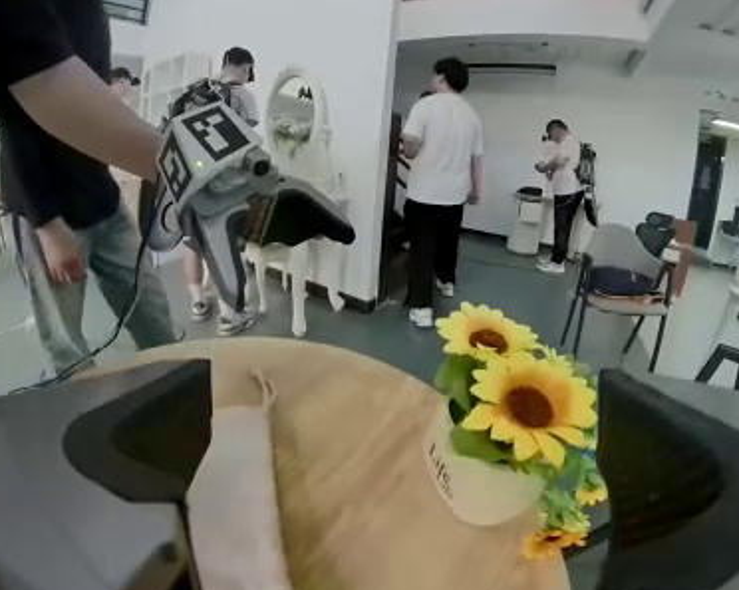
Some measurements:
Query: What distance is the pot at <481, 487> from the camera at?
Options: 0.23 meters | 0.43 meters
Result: 0.23 meters
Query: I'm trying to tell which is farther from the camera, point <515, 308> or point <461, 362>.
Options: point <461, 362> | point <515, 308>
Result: point <515, 308>
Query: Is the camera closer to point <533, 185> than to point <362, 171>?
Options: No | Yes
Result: No
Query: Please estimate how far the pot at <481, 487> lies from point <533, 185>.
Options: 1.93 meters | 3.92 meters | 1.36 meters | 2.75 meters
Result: 3.92 meters
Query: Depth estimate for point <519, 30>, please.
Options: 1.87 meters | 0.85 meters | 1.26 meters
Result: 1.87 meters
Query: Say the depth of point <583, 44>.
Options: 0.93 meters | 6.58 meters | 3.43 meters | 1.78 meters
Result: 1.78 meters
